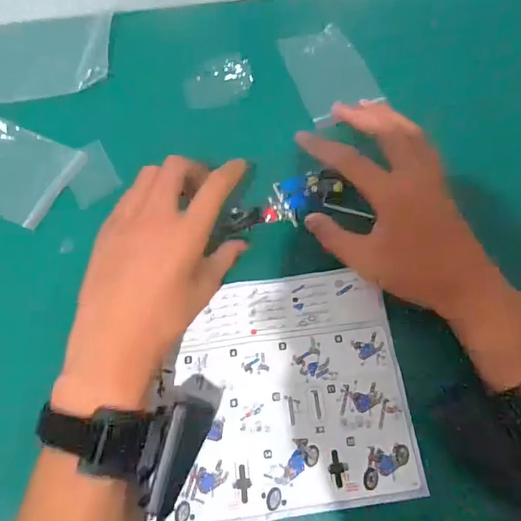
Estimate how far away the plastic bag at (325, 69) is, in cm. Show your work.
Opposite edges: (291, 36), (332, 123)
Actual span ≈ 10.3 cm
Span in pixels = √((332 − 291)² + (123 − 36)²) = 96 px
Focal length ≈ 430 px
Depth = focal length × actual span / span in pixels = 430 × 10.3 / 96 = 46.1 cm
